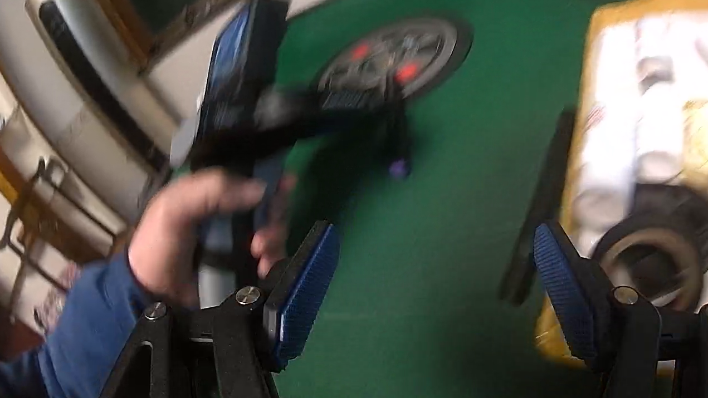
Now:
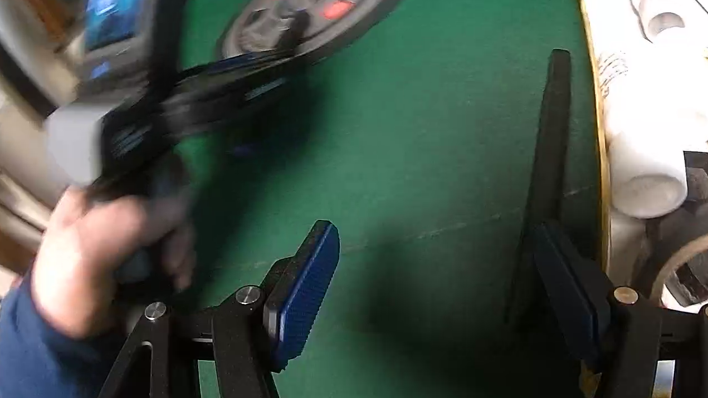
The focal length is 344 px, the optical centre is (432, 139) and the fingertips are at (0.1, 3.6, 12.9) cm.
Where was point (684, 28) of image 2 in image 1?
[672, 83]
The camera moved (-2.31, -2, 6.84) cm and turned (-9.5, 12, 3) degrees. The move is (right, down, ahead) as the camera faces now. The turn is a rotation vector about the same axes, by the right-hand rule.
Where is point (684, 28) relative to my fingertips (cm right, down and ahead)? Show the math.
Same point in image 1: (672, 83)
Lens distortion: too large to triangulate
Estimated depth: about 16.1 cm
Right of the camera: about 15.5 cm
Down from the camera: about -6.9 cm
From the fingertips = (right, down, depth) - fingertips = (15.5, -6.9, 16.1) - (0.1, 3.6, 12.9) = (15.4, -10.5, 3.2) cm
Between the fingers? no
